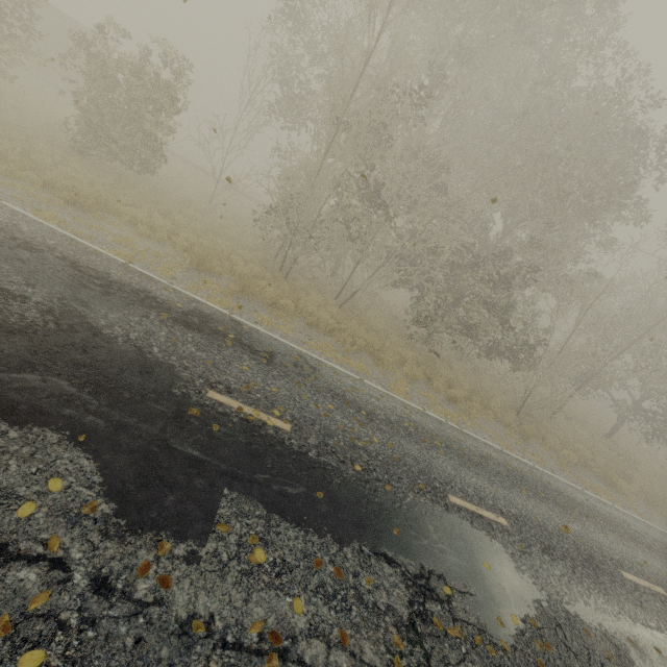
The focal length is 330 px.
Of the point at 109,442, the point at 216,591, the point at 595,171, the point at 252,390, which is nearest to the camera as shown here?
the point at 216,591

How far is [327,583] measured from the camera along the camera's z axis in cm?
384

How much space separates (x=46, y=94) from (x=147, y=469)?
30516 mm

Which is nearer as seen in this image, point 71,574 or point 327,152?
point 71,574

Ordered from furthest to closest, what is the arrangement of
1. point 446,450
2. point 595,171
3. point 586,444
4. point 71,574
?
point 586,444 → point 595,171 → point 446,450 → point 71,574

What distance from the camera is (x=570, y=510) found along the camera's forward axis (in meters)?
9.22

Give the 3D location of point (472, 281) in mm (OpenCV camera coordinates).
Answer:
(5945, -2204, 14250)

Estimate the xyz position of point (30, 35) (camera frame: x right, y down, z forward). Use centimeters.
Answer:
(-1197, -1177, 1319)

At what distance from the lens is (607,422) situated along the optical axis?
30.9m

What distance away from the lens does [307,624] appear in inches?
133

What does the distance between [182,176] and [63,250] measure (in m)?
19.6

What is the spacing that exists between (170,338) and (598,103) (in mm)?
15224

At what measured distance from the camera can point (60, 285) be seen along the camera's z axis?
19.2 feet

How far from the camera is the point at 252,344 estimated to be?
7.82m

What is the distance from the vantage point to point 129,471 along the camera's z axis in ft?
12.2

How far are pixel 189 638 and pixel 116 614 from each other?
0.63 meters

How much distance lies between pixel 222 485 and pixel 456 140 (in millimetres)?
18889

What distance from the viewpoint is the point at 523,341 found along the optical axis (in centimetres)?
1517

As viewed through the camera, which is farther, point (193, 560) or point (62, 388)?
point (62, 388)

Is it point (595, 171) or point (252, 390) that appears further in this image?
point (595, 171)

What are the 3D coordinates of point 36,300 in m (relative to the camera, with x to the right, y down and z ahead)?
(-4.63, -0.51, 5.20)

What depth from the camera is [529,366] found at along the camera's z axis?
53.4 feet

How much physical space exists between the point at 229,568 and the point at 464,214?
1699 centimetres
